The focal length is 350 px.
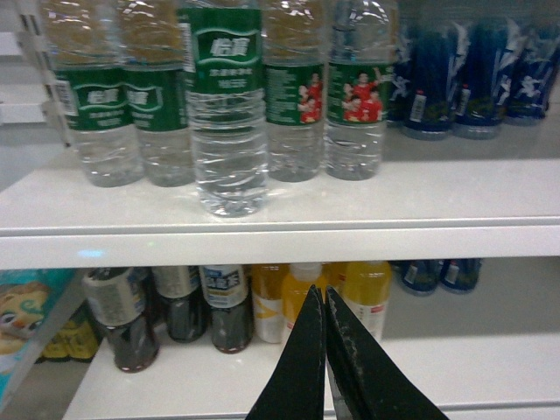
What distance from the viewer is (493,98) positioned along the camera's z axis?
1.542 feet

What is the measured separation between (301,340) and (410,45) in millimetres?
509

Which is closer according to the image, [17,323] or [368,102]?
[368,102]

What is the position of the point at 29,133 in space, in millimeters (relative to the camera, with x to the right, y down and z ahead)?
(-442, -146, 595)

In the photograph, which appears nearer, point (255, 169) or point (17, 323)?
point (255, 169)

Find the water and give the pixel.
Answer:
[226, 108]

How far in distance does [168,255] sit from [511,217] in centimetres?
30.7

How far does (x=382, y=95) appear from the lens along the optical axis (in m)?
0.334

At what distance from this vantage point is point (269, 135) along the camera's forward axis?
0.358m

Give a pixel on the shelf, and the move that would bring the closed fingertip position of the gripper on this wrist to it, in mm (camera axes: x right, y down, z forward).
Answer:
(289, 231), offset (-7, -11, 206)

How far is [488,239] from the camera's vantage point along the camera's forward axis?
311mm

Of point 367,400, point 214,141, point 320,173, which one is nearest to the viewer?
point 367,400

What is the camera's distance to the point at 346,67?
1.063 feet

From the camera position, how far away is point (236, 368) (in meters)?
0.518

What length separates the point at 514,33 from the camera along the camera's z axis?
1.405ft

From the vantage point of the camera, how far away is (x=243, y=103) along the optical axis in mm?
265

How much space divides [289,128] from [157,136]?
0.128 m

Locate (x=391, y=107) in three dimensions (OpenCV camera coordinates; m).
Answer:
(0.159, -0.169, 0.532)
